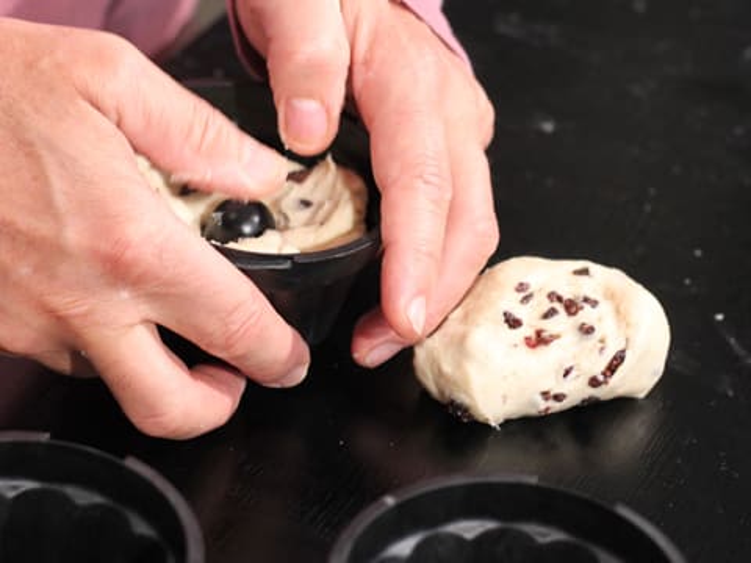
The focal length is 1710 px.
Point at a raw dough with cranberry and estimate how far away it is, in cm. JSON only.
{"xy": [543, 341], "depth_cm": 50.9}
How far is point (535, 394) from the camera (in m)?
0.507
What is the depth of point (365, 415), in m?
0.514
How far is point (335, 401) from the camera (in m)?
0.520
